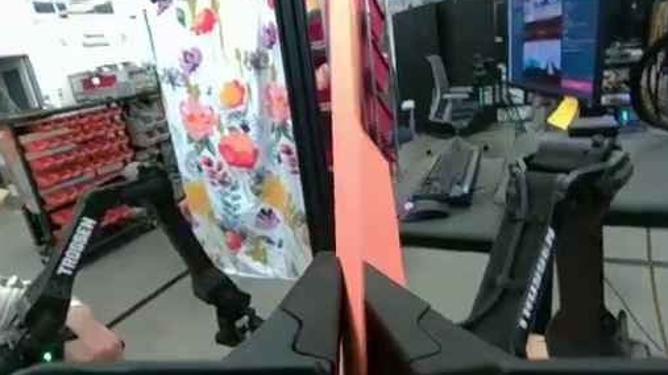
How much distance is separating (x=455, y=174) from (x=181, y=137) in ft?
6.151

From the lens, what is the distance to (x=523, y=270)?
0.366 m

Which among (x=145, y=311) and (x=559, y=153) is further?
(x=145, y=311)

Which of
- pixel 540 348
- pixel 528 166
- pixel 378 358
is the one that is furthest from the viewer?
pixel 540 348

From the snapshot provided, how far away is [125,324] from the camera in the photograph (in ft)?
7.889

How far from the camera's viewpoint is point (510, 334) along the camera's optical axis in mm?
349

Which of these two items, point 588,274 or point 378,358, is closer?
point 378,358

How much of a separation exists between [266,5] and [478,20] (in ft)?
8.373

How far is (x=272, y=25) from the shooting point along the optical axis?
2.167m

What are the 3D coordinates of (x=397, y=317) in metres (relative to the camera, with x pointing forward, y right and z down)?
(0.070, 0.010, 0.021)

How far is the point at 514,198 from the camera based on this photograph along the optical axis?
393 mm

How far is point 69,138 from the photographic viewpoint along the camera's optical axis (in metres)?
3.228

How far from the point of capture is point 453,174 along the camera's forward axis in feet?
4.030

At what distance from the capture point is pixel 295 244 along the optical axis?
256.2 cm

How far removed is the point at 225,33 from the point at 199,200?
1.035 m

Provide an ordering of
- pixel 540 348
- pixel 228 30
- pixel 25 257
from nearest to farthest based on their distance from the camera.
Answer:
pixel 540 348 → pixel 228 30 → pixel 25 257

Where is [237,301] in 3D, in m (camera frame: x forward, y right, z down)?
(0.824, -0.190, 0.226)

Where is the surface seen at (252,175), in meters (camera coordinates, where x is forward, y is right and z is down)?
(2.488, -0.483, -0.069)

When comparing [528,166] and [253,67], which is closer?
[528,166]

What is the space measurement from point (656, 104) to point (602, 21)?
0.358 meters

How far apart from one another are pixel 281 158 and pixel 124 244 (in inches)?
78.78

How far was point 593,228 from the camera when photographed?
0.458 m

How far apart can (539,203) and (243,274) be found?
2550mm
